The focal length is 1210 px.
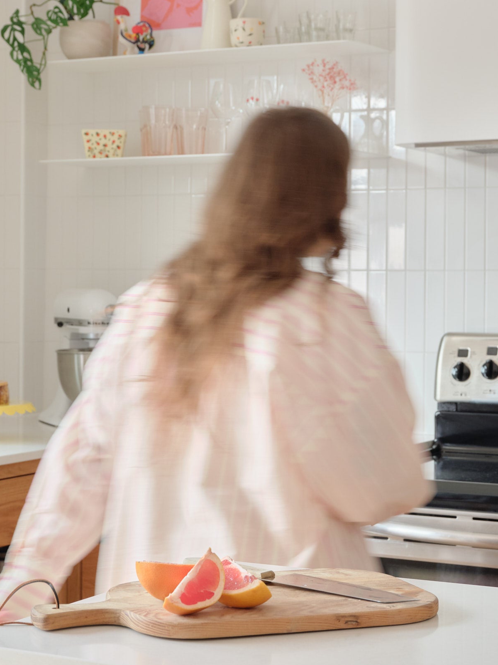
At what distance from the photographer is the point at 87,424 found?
4.98 feet

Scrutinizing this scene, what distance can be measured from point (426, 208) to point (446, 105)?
18.3 inches

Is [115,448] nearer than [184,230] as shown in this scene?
Yes

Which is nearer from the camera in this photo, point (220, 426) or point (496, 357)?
point (220, 426)

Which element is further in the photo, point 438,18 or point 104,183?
point 104,183

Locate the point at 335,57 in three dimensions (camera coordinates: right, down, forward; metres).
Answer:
(0.22, -0.70, 3.04)

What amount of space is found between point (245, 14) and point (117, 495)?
192 centimetres

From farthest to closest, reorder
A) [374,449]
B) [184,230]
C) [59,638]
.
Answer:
[184,230], [374,449], [59,638]

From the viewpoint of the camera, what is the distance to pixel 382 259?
10.1 ft

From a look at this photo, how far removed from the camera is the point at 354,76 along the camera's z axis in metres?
3.04

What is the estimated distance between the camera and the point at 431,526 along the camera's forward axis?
229cm

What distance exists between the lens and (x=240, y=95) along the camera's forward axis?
3196 millimetres

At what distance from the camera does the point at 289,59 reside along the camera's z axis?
3.14 meters

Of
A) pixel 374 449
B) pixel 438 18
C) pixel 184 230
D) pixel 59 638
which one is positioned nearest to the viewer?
pixel 59 638

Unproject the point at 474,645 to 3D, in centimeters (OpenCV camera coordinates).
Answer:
(21, 29, 113)

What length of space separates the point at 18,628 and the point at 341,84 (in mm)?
2107

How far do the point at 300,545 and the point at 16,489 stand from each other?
49.6 inches

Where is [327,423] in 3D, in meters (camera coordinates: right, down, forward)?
(0.09, 0.11, 1.42)

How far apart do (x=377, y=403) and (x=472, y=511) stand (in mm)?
910

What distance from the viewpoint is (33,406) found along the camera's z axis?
307 cm

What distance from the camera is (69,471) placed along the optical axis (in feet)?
4.98

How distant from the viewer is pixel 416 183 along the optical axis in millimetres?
3008

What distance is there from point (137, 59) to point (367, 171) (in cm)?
68
